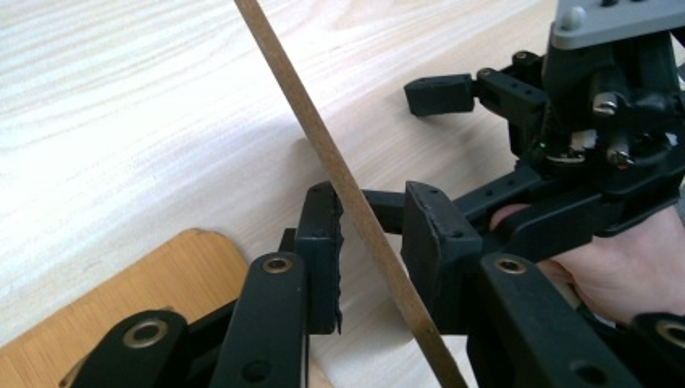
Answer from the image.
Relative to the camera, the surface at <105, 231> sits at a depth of 7 inches.
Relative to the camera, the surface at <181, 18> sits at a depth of 9 inches.
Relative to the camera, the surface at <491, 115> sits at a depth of 10 inches.
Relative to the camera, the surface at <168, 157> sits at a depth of 7 inches.
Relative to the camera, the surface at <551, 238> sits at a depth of 6 inches.
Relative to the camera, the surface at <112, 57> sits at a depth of 8 inches.
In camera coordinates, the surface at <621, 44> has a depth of 5 inches.
